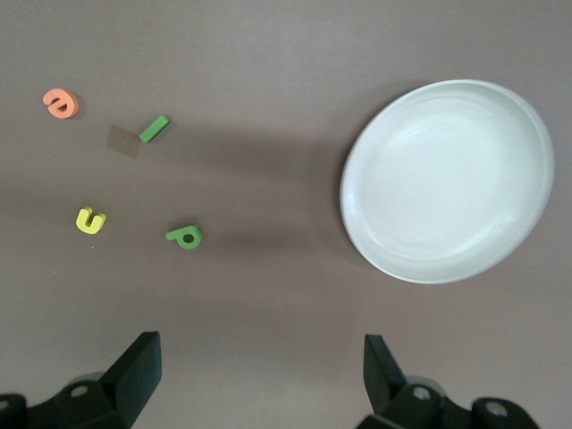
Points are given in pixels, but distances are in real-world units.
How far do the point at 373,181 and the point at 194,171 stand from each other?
0.578 ft

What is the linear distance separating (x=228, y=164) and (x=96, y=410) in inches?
10.41

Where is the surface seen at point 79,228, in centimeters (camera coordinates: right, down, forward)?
(-21.8, 1.3, 36.0)

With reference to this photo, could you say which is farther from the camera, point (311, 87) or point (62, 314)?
point (62, 314)

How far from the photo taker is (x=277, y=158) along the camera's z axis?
1.109 feet

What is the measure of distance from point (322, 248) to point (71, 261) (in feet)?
0.890

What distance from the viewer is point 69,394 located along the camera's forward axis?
10.3 cm

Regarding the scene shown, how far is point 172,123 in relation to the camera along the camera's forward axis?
326 mm

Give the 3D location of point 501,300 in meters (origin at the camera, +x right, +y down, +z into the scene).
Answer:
(0.246, 0.098, 0.394)

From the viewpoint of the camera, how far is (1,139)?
32.8cm

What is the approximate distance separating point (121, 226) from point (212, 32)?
0.211 meters

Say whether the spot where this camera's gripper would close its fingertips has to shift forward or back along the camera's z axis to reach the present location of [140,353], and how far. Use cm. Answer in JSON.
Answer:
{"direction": "back", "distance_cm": 3.5}

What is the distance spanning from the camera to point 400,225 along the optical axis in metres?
0.357

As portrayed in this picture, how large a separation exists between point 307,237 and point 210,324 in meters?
0.156

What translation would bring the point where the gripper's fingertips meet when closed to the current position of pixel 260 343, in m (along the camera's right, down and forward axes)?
(-0.022, 0.092, 0.246)

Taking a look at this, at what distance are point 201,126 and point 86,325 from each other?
27.1cm

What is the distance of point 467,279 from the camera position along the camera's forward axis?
1.262ft

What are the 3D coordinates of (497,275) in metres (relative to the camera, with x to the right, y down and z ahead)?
(0.234, 0.067, 0.384)

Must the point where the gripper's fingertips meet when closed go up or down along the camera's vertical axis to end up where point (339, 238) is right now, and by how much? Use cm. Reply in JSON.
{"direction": "up", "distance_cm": 3.6}

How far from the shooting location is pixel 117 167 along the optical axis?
13.34 inches

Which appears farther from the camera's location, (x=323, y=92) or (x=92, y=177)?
(x=92, y=177)

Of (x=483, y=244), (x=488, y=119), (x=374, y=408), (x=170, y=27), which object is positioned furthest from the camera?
(x=483, y=244)

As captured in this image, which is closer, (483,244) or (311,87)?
(311,87)

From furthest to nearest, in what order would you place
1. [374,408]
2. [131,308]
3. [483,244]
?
[131,308] → [483,244] → [374,408]

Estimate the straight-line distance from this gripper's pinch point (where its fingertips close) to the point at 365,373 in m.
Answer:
0.047

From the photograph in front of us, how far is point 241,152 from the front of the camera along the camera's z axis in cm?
33.6

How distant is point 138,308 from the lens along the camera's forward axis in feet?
1.286
